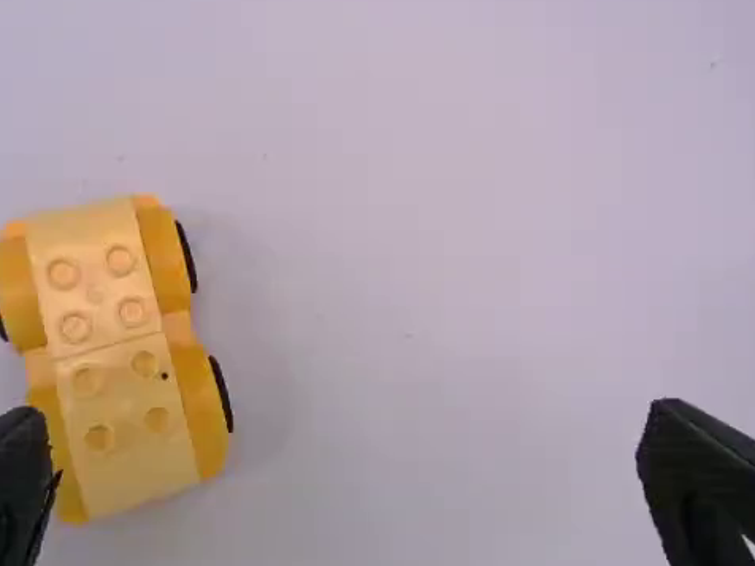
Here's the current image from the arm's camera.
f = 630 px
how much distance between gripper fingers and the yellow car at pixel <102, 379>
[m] 0.105m.
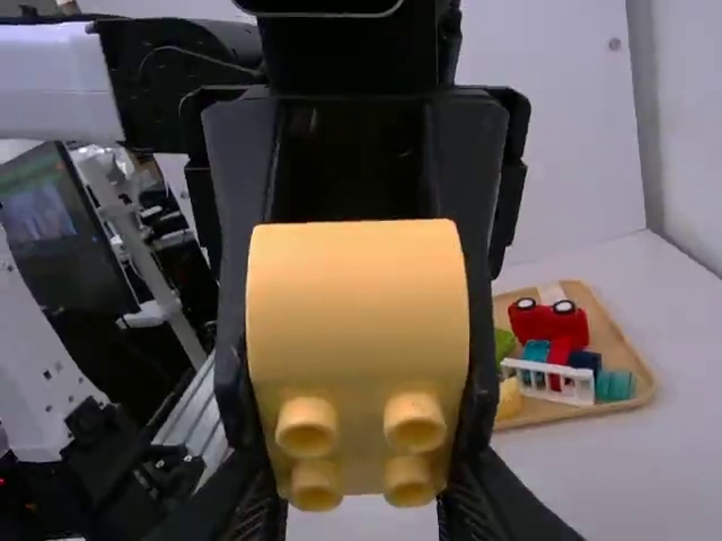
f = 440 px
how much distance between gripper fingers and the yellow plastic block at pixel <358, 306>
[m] 0.044m.
